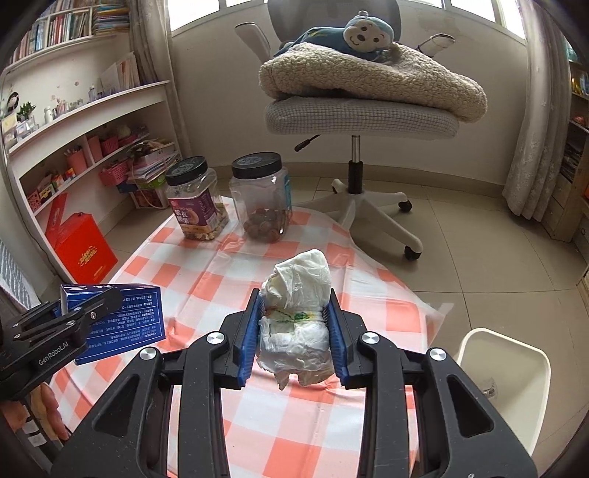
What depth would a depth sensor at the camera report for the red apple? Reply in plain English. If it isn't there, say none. none
Where in the image can you see a crumpled white wad? If it isn't there, say none. <298, 313>
At what distance from the camera does point <307, 191> appear? Reply in plain English. About 1.176 metres from the camera.
